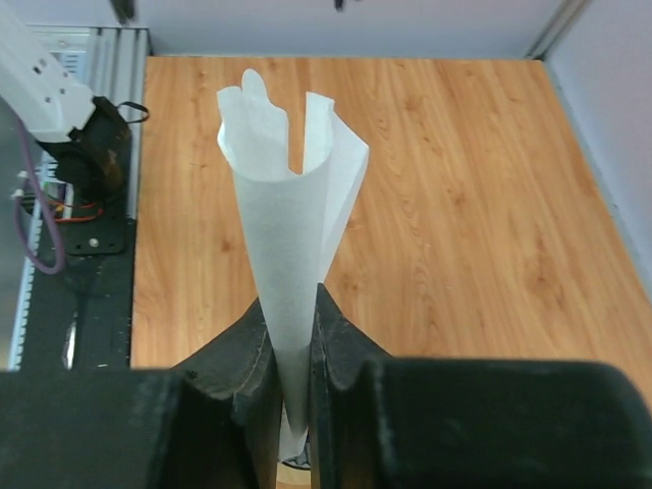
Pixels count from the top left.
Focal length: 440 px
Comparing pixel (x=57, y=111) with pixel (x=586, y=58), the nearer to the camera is pixel (x=57, y=111).
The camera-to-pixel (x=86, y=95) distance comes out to 43.8 cm.
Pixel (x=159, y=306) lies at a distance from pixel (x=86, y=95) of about 25.3 cm.
